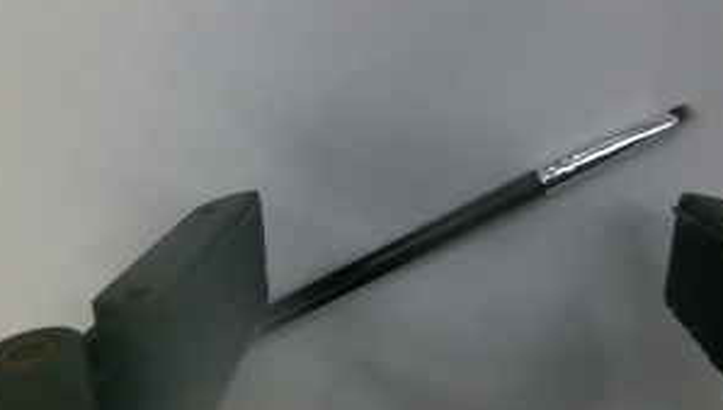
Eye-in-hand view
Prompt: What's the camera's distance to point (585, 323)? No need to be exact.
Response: 11 centimeters.

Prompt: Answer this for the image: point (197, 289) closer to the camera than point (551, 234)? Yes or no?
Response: yes

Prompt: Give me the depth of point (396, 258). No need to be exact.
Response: Somewhere near 12 centimeters.

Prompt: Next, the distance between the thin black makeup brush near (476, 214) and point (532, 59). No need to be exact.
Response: Roughly 4 centimeters in a straight line.

